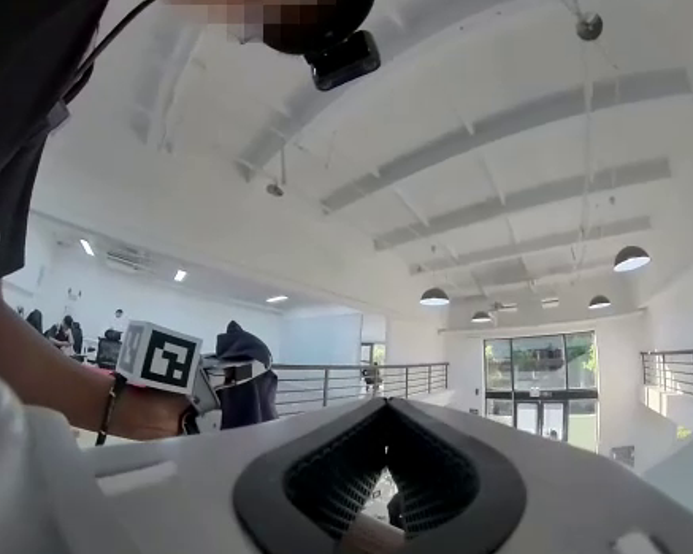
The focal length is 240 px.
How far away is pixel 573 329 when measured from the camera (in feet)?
11.804

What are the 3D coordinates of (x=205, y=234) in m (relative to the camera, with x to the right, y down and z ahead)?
(-1.481, -0.449, 2.416)

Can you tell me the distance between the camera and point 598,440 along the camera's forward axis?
264.3 cm

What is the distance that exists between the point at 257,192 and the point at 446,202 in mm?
2360

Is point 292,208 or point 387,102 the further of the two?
point 292,208

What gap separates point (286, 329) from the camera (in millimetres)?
6024

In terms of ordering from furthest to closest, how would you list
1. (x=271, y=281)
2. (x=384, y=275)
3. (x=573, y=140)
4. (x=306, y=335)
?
(x=306, y=335)
(x=384, y=275)
(x=271, y=281)
(x=573, y=140)

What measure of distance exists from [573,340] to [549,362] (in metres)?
0.731

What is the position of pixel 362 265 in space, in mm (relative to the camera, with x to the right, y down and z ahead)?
(252, -182, 3911)

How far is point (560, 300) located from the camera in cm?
378.7

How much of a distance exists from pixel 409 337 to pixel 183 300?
5026mm

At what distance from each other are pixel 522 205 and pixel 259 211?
3.188 metres

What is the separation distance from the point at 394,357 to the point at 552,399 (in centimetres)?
376.7

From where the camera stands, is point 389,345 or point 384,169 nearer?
point 384,169

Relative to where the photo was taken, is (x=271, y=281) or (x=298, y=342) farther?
(x=298, y=342)

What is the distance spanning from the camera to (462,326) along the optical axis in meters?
5.343

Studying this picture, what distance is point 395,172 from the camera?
2489 millimetres

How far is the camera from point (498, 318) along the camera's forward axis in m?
4.708

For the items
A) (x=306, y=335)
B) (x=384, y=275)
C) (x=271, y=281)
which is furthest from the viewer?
(x=306, y=335)

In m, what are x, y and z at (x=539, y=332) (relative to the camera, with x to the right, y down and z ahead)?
(4.146, 1.193, 4.075)

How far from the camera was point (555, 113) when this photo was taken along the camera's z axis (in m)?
1.333

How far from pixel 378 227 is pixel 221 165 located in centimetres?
228.5

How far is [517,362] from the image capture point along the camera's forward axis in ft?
14.535
